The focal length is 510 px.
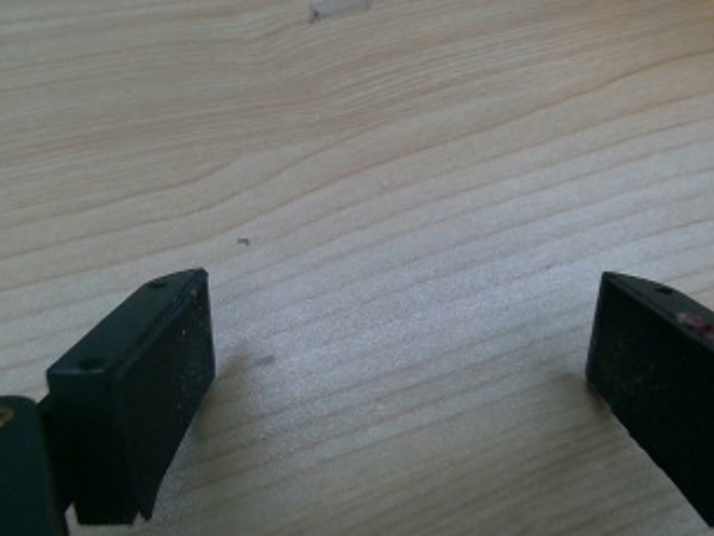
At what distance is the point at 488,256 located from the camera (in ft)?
0.39

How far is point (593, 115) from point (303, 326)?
0.10m

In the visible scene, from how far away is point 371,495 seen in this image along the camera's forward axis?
93 millimetres

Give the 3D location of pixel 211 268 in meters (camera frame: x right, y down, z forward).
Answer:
(-0.034, 0.000, 0.117)

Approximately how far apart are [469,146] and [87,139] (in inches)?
4.07

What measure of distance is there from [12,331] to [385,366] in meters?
0.08

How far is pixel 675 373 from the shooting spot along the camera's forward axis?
0.07 m

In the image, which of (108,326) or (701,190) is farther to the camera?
(701,190)

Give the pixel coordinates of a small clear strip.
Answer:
(340, 5)

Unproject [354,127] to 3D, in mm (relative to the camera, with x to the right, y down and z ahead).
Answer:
(-1, -38, 139)

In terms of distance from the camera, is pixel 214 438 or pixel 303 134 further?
pixel 303 134

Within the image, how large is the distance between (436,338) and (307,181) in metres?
0.05

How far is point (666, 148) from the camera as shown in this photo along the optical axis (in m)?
0.14

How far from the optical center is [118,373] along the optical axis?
2.41 inches

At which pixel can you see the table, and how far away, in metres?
(347, 141), 0.137 metres

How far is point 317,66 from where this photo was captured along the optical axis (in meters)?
0.15

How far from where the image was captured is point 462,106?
0.469 ft

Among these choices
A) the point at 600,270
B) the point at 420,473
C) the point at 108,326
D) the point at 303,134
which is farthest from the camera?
the point at 303,134

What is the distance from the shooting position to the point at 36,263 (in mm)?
118
